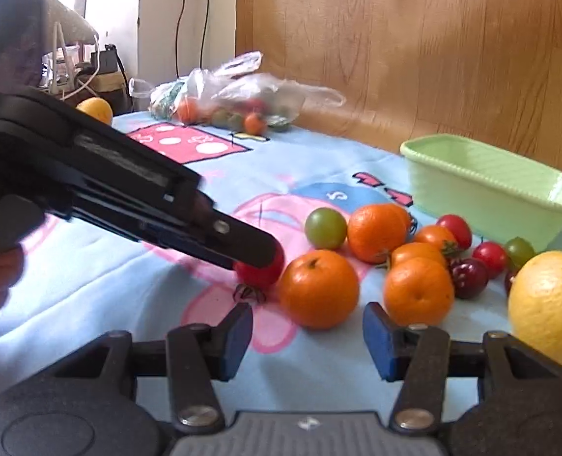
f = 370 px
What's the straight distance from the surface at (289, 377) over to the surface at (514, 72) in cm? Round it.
43

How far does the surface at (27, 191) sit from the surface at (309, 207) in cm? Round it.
22

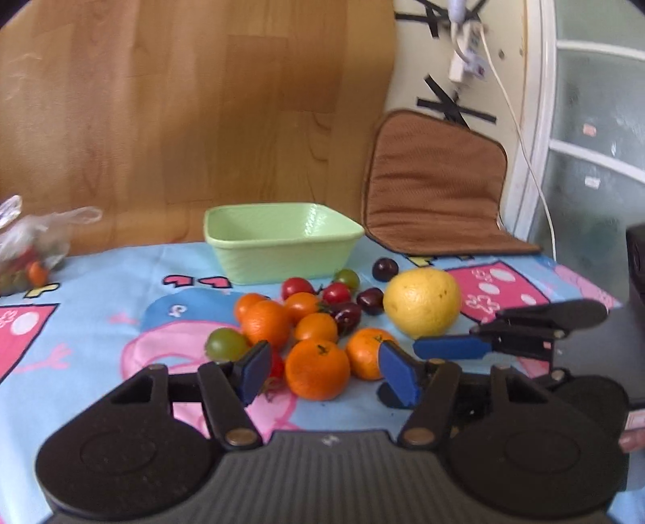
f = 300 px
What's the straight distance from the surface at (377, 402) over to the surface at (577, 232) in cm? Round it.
65

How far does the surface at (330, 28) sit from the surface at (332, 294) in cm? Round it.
40

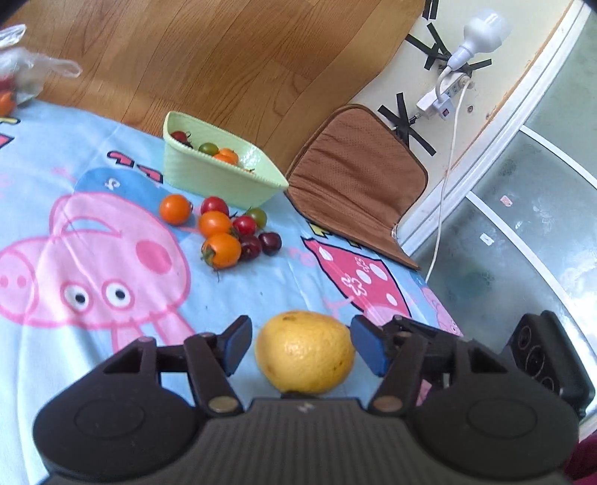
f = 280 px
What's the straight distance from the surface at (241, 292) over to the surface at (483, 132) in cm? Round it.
79

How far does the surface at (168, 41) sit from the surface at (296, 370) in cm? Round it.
47

